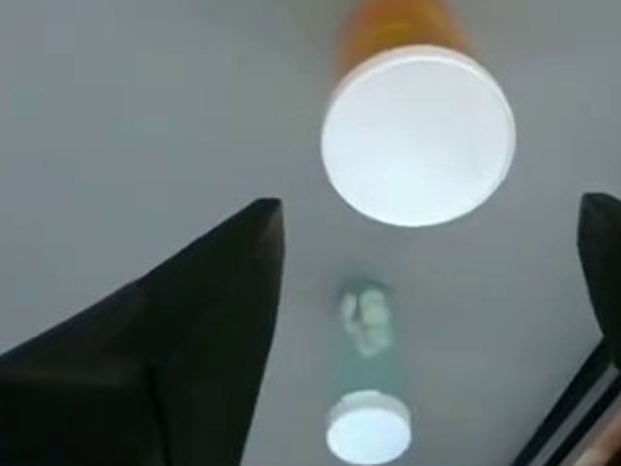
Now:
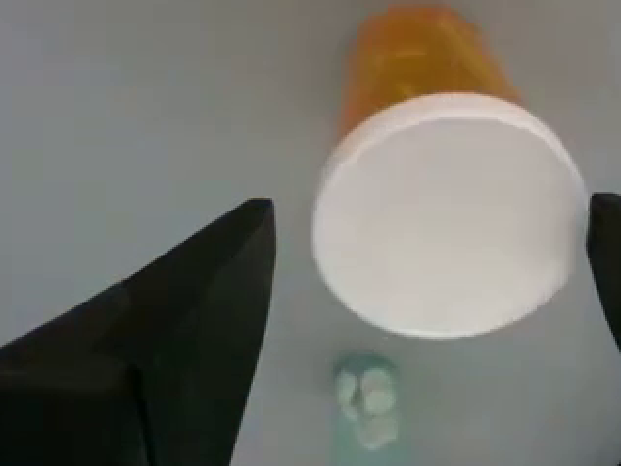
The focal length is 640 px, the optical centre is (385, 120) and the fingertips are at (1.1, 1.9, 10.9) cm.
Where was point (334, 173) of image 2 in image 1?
[334, 103]
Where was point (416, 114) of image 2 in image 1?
[392, 59]
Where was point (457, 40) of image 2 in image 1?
[431, 13]
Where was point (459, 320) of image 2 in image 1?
[428, 214]
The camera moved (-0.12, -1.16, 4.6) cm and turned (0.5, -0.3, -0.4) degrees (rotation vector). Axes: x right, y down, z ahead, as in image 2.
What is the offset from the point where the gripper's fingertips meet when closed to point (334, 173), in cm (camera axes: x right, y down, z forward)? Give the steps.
In image 1: (334, 103)
Lens distortion: small
With the camera's turn undone = (334, 103) rotated by (-0.5, 0.3, 0.4) degrees = (337, 108)
Disparity in y = 108 − 173 = -65 px
Pixels from centre = 108 − 120 = -12 px
Depth = (focal length × move down − pixels from centre × move ahead) ÷ disparity = (640 × (-1.16) − (-12) × 4.6) ÷ (-65) = (-742.4 − (-55.2)) ÷ (-65) = -687.2 ÷ (-65) = 10.6 cm
Right of the camera = (x − centre x) × depth ÷ focal length = (334 − 385) × 10.6 ÷ 640 = -0.8 cm
Down from the camera = (y − centre y) × depth ÷ focal length = (173 − 120) × 10.6 ÷ 640 = 0.9 cm
From the fingertips = (right, down, depth) − fingertips = (-0.8, 0.9, 10.6) − (1.1, 1.9, 10.9) = (-1.9, -1.0, -0.3) cm
Would closing now pinch that exact spot? maybe
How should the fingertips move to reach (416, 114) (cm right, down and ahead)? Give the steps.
In image 1: (392, 59)
Lens distortion: small
With the camera's turn undone = (392, 59) rotated by (-0.5, 0.3, 0.4) degrees = (396, 65)
Disparity in y = 65 − 114 = -49 px
Pixels from centre = 65 − 120 = -55 px
Depth = (focal length × move down − pixels from centre × move ahead) ÷ disparity = (640 × (-1.16) − (-55) × 4.6) ÷ (-49) = (-742.4 − (-253)) ÷ (-49) = -489.4 ÷ (-49) = 10.0 cm
Right of the camera = (x − centre x) × depth ÷ focal length = (416 − 385) × 10.0 ÷ 640 = 0.5 cm
Down from the camera = (y − centre y) × depth ÷ focal length = (114 − 120) × 10.0 ÷ 640 = -0.1 cm
From the fingertips = (right, down, depth) − fingertips = (0.5, -0.1, 10.0) − (1.1, 1.9, 10.9) = (-0.6, -2.0, -0.9) cm
Would closing now pinch that exact spot? no
